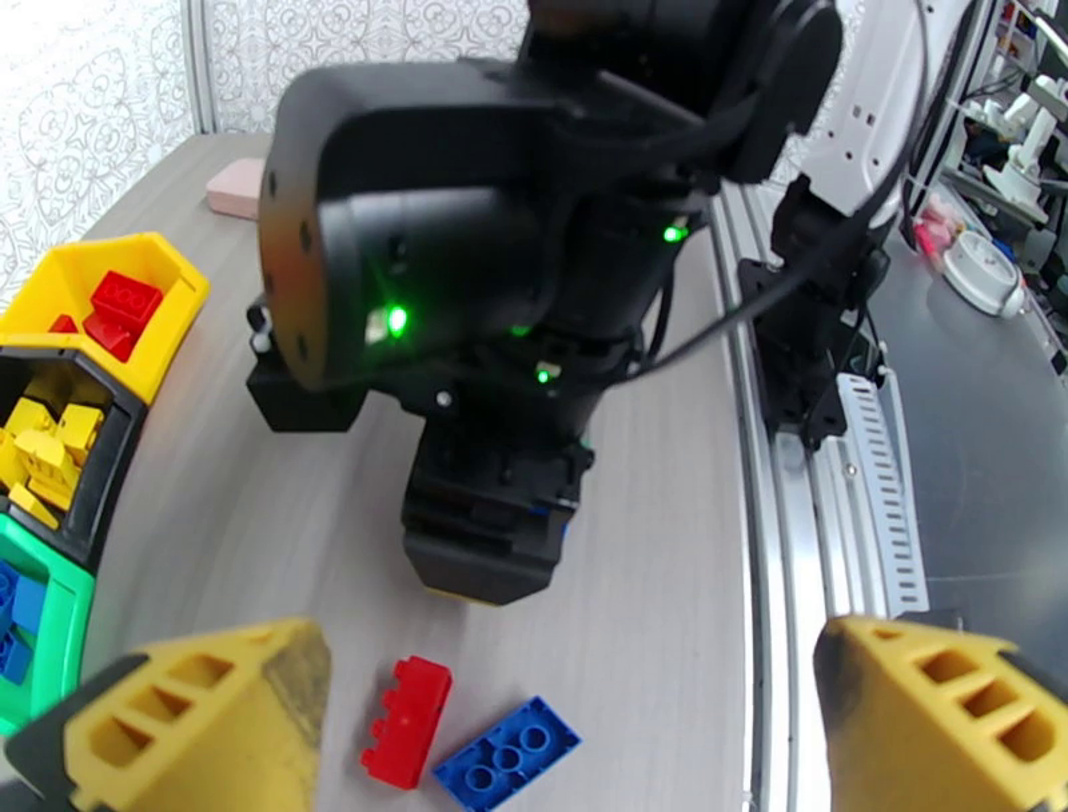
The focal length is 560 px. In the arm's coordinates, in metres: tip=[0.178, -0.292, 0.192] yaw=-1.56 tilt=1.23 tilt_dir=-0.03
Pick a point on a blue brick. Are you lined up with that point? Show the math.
Blue brick: pixel (531, 740)
Going straight down, the gripper lands at: (523, 746)
Gap right in the image ≈ 0.005 m
Gap up in the image ≈ 0.004 m
Image right, in the arm's axes = (cos(yaw), sin(yaw)) = (cos(-1.56), sin(-1.56)) = (0.011, -1.000)
Image up, in the arm's axes = (-sin(yaw), cos(yaw)) = (1.000, 0.011)
Move = gap right × image right + gap up × image up = 0.005 × (0.011, -1.000) + 0.004 × (1.000, 0.011) = (0.004, -0.005) m
Target = tip + move = (0.178, -0.292) + (0.004, -0.005) = (0.182, -0.297) m
Distance to move = √(0.004² + (-0.005)²) = 0.006 m
Lined up (within 0.02 m)? 0.006 < 0.02, so yes
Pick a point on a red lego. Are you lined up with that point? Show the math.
Red lego: pixel (413, 703)
Going straight down, the gripper lands at: (523, 746)
Gap right in the image ≈ -0.049 m
Gap up in the image ≈ 0.016 m
Image right, in the arm's axes = (cos(yaw), sin(yaw)) = (cos(-1.56), sin(-1.56)) = (0.011, -1.000)
Image up, in the arm's axes = (-sin(yaw), cos(yaw)) = (1.000, 0.011)
Move = gap right × image right + gap up × image up = -0.049 × (0.011, -1.000) + 0.016 × (1.000, 0.011) = (0.015, 0.049) m
Target = tip + move = (0.178, -0.292) + (0.015, 0.049) = (0.193, -0.243) m
Distance to move = √(0.015² + 0.049²) = 0.051 m
Lined up (within 0.02 m)? 0.051 ≥ 0.02, so no
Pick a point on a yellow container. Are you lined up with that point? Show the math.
Yellow container: pixel (168, 271)
Going straight down, the gripper lands at: (523, 746)
Gap right in the image ≈ -0.283 m
Gap up in the image ≈ 0.265 m
Image right, in the arm's axes = (cos(yaw), sin(yaw)) = (cos(-1.56), sin(-1.56)) = (0.011, -1.000)
Image up, in the arm's axes = (-sin(yaw), cos(yaw)) = (1.000, 0.011)
Move = gap right × image right + gap up × image up = -0.283 × (0.011, -1.000) + 0.265 × (1.000, 0.011) = (0.262, 0.286) m
Target = tip + move = (0.178, -0.292) + (0.262, 0.286) = (0.440, -0.006) m
Distance to move = √(0.262² + 0.286²) = 0.388 m
Lined up (within 0.02 m)? 0.388 ≥ 0.02, so no
